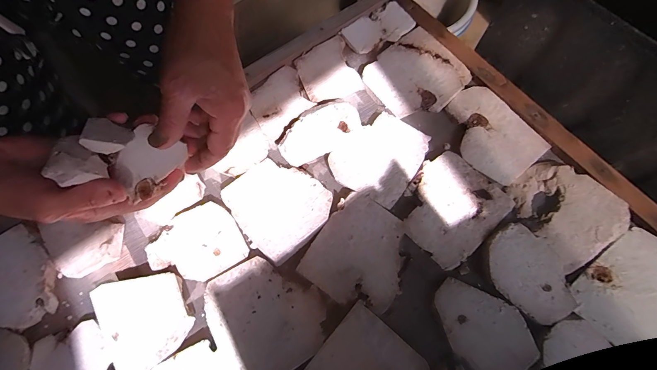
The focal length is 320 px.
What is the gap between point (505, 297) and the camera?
0.331 m

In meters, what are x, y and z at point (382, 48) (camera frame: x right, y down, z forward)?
(0.074, -0.186, 0.439)

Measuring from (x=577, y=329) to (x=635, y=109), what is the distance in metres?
0.228

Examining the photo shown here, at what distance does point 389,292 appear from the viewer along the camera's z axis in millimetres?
336

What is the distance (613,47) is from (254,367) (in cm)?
46.3

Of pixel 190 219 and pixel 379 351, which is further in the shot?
pixel 190 219

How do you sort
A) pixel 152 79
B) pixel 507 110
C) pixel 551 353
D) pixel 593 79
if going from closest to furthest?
pixel 551 353 < pixel 593 79 < pixel 507 110 < pixel 152 79

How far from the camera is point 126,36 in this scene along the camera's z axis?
1.293 feet

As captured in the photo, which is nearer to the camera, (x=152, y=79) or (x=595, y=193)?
(x=595, y=193)

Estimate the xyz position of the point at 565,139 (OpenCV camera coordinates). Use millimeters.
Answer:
(273, -52, 371)

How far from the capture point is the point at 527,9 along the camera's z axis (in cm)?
35.9

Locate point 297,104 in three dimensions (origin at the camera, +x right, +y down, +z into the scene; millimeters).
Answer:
(-39, -102, 411)

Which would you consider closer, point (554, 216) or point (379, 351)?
point (379, 351)

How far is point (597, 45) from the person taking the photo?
32.3 cm

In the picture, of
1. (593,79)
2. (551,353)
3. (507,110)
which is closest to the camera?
(551,353)

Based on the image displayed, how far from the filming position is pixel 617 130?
347mm

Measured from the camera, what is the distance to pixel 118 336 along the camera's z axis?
0.320 metres

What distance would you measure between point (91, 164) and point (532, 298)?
0.417 metres

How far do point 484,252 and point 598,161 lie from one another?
0.168m

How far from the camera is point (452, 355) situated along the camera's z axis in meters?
0.322

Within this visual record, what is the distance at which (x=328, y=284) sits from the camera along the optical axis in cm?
34.4

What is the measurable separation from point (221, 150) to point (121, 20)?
24.8cm

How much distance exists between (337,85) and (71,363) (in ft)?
1.383
